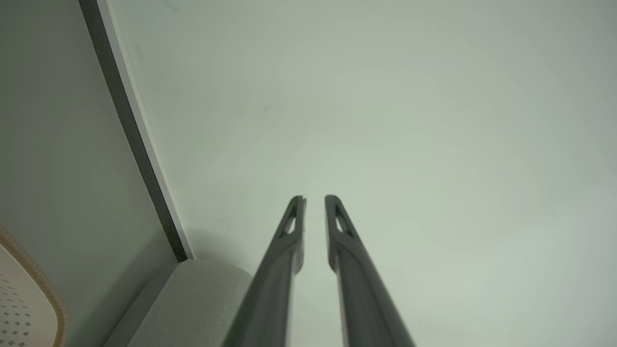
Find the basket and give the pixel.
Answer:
(24, 309)

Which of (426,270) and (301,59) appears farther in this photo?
(426,270)

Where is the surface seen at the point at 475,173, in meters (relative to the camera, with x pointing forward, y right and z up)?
(0.599, 0.433, 0.028)

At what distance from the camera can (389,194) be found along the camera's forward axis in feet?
2.110

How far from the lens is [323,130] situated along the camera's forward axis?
55.7cm

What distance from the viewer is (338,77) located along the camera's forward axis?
497 millimetres

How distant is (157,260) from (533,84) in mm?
1082

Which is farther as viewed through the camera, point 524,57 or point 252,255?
point 252,255

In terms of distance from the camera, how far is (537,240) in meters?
0.700

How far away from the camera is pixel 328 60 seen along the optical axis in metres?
0.480

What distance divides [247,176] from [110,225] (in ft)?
1.113

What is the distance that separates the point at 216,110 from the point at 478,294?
1.066 meters

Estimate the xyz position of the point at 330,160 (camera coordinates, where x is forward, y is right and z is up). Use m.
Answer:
(0.598, 0.057, 0.060)

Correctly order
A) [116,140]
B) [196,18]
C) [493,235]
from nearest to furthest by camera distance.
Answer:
[196,18] → [116,140] → [493,235]

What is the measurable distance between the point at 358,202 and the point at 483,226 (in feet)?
1.275

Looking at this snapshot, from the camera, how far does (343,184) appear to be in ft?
2.070

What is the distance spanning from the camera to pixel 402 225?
2.286ft

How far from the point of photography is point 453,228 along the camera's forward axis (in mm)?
693
